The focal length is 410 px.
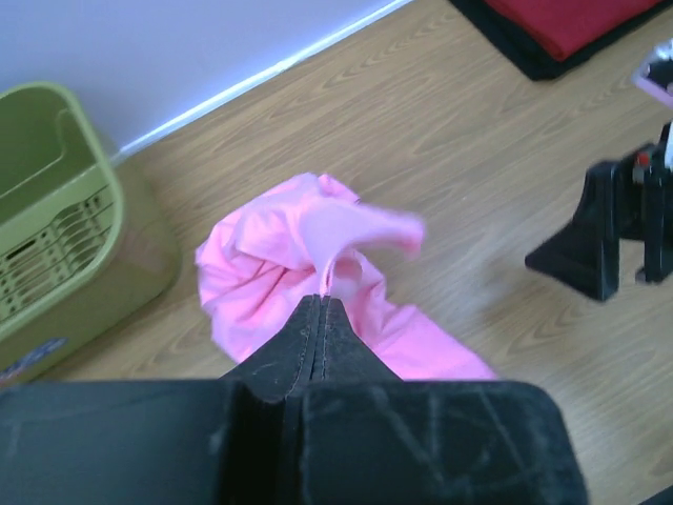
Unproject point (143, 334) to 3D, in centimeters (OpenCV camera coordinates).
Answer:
(-26.0, 10.0, 54.3)

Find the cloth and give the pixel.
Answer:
(276,264)

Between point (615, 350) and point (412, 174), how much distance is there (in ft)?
1.043

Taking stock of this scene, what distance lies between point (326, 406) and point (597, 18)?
0.674 meters

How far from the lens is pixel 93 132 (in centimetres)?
44.1

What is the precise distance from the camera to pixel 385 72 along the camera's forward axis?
0.607m

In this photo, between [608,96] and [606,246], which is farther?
[608,96]

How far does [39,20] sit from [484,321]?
0.604m

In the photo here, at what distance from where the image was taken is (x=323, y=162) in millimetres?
579

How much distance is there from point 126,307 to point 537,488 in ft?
1.820

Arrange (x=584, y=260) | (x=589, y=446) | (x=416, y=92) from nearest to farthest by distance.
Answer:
(x=584, y=260)
(x=589, y=446)
(x=416, y=92)

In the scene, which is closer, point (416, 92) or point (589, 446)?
point (589, 446)

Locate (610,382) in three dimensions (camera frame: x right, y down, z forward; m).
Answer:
(0.298, 0.136, 0.448)

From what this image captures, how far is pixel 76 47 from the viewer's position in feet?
1.608

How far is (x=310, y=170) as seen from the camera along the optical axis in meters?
0.578

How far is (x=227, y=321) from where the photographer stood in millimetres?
505

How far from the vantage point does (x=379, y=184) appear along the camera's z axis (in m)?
0.557

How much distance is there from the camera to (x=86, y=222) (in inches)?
22.99
